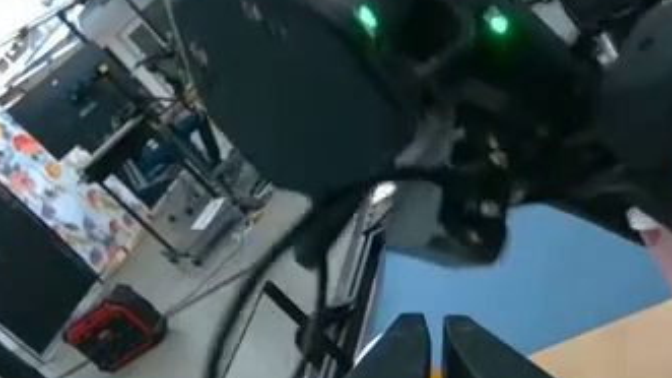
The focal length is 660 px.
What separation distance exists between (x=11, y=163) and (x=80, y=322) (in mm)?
1226

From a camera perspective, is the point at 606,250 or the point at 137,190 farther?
the point at 137,190

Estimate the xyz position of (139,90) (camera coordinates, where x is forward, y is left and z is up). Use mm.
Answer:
(3854, 1116, 555)

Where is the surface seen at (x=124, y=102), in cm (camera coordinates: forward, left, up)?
(388.0, 120.5, 48.9)

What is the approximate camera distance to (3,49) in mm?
4259

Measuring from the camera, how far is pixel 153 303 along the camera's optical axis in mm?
3957

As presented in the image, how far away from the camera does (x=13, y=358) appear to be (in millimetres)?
3376

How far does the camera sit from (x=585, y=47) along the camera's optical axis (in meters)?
0.28

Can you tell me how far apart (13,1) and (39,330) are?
6.721 ft

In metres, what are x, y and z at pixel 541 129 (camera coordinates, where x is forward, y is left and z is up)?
(0.259, -0.082, 0.024)

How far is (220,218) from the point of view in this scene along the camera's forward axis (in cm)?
423.3

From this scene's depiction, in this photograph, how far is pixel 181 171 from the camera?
4326mm

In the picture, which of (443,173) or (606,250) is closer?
(443,173)

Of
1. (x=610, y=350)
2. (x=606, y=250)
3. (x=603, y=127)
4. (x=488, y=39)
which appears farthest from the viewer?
(x=606, y=250)

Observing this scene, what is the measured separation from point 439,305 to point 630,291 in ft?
0.65

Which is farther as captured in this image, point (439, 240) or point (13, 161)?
point (13, 161)

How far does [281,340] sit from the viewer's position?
2715mm

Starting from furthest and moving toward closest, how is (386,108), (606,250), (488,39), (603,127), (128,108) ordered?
1. (128,108)
2. (606,250)
3. (488,39)
4. (603,127)
5. (386,108)

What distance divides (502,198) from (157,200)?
4208 mm

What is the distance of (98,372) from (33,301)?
2.042 ft

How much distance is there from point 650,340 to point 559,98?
0.18 m

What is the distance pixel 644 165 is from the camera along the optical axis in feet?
0.74

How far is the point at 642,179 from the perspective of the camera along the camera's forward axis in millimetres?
261
